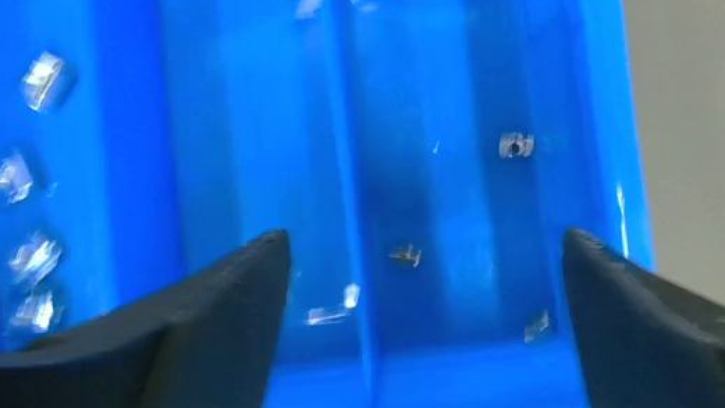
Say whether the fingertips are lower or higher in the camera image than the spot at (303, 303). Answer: higher
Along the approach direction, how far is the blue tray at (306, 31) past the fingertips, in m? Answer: around 0.12 m
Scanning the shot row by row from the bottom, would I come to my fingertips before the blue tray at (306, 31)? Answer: yes
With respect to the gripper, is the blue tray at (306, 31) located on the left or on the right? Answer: left
